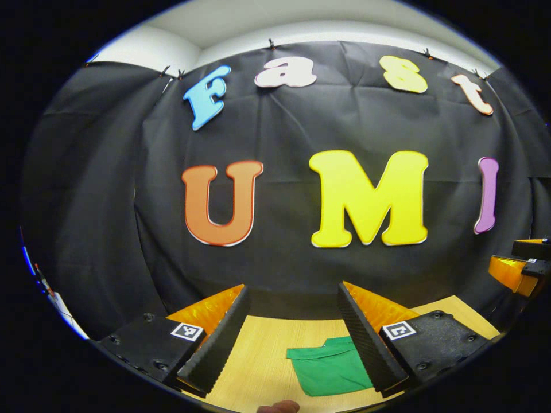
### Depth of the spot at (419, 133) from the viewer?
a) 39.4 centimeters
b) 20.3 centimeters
a

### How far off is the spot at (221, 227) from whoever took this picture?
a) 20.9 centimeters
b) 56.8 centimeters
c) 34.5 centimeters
b

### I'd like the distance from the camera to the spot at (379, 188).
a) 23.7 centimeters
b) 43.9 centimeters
b

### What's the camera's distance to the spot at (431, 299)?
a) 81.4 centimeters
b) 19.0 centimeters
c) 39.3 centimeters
c

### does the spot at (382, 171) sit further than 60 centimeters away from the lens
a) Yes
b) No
b

